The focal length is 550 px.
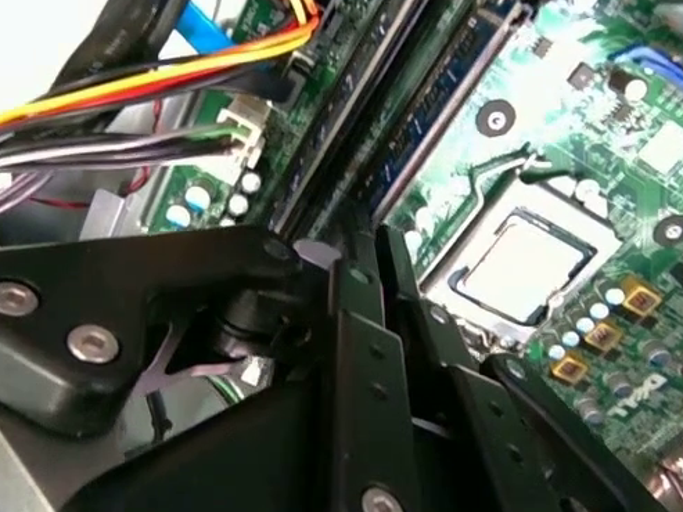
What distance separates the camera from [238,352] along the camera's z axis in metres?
0.111

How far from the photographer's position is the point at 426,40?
0.155 m

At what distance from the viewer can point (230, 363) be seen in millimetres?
111

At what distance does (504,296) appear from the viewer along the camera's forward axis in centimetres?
19.6

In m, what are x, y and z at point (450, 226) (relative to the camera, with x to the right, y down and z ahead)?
(0.037, -0.010, 0.187)

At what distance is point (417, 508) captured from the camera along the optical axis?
0.218 ft

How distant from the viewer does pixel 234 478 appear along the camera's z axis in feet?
0.218

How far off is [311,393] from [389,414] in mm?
14

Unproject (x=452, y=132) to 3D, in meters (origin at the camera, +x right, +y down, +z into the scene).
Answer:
(0.034, -0.038, 0.172)

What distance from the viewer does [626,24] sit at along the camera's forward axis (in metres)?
0.157

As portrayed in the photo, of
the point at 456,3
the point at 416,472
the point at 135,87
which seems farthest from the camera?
the point at 456,3

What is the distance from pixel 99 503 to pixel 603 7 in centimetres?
16.8

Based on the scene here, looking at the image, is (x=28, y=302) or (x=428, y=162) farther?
(x=428, y=162)

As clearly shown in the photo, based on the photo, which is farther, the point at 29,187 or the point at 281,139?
the point at 281,139

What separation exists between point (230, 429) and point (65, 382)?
0.86 inches

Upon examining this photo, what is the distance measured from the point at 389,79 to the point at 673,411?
18.6 centimetres

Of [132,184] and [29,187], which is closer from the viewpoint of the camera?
[29,187]

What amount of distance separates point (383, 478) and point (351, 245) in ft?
0.291

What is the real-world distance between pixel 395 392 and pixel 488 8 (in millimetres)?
103

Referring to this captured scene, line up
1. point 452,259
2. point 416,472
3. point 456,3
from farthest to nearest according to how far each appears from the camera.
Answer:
point 452,259 > point 456,3 > point 416,472

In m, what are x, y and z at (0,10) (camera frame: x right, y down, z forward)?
(-0.108, -0.078, 0.172)

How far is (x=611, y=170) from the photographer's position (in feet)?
0.586

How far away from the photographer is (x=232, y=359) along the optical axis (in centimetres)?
11.1
